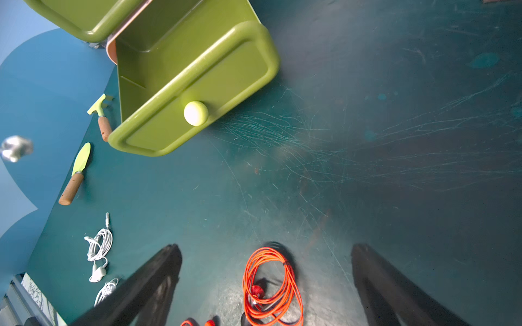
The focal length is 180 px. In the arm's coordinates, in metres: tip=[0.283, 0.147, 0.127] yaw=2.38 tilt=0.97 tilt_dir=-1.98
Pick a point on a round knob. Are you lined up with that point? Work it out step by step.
Round knob: at (196, 111)
Going straight down, the gripper lands at: (312, 250)
Offset right in the picture ≈ -0.080 m
Offset up in the picture ≈ 0.120 m
Picture right, in the arm's axes = (cos(yaw), sin(yaw)) = (cos(2.38), sin(2.38)) = (-0.724, 0.690)
Picture up, in the arm's axes = (-sin(yaw), cos(yaw)) = (-0.690, -0.724)
Move = offset right × picture right + offset up × picture up = -0.080 × (-0.724, 0.690) + 0.120 × (-0.690, -0.724) = (-0.025, -0.142) m
New position = tip + move = (0.283, 0.147) + (-0.025, -0.142) = (0.258, 0.005) m
Length of the move = √((-0.025)² + (-0.142)²) = 0.144 m
Lined up (within 0.02 m)? 0.144 ≥ 0.02, so no
